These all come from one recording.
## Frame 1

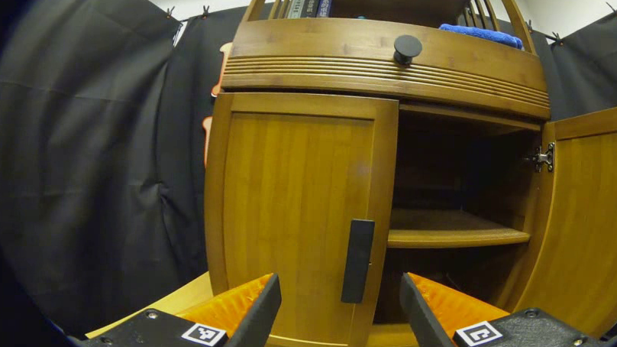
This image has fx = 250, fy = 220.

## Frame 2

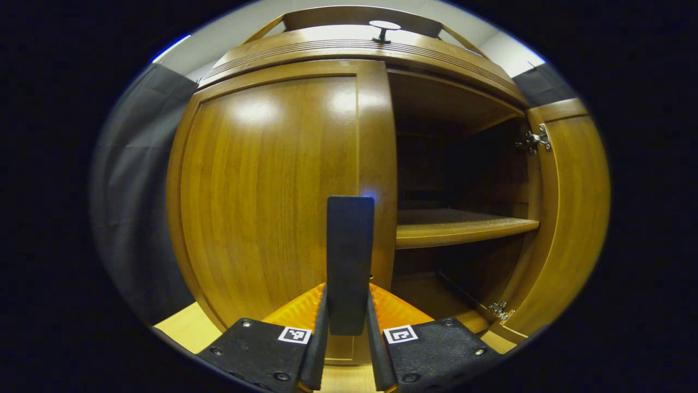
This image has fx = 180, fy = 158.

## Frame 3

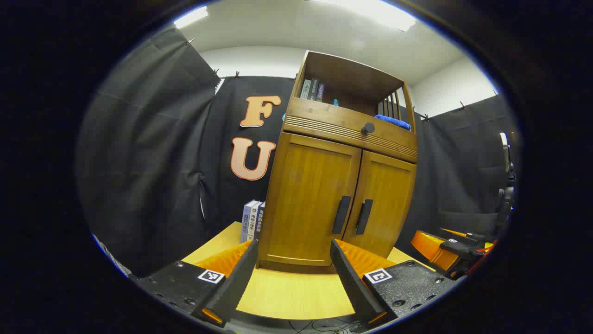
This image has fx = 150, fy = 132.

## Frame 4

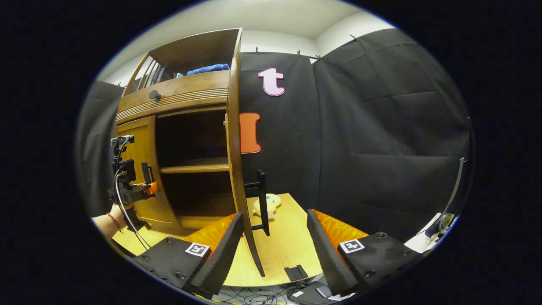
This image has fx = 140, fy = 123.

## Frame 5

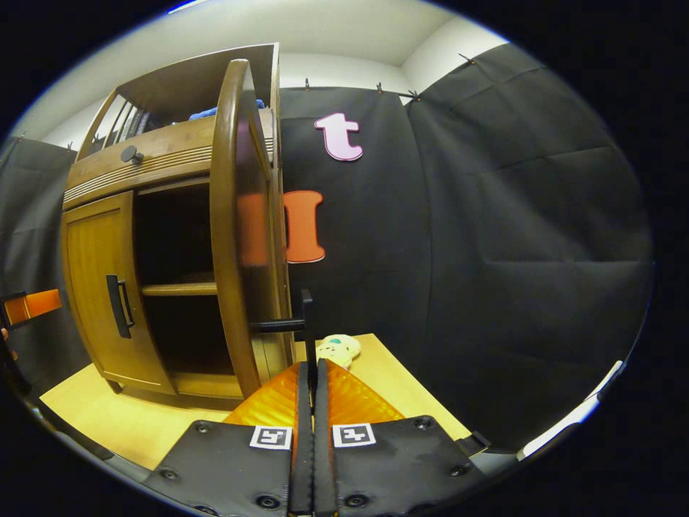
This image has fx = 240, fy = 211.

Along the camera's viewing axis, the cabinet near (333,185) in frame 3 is 44.1 centimeters out.
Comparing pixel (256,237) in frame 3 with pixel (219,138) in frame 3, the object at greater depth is pixel (219,138) in frame 3.
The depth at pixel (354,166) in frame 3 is 44.5 centimeters.
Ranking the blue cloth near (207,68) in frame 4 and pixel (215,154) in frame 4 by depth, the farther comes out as pixel (215,154) in frame 4.
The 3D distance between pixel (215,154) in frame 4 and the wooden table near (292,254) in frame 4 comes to 73.6 centimeters.
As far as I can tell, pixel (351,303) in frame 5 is 101.4 centimeters from the camera.
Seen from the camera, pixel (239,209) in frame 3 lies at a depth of 98.6 centimeters.
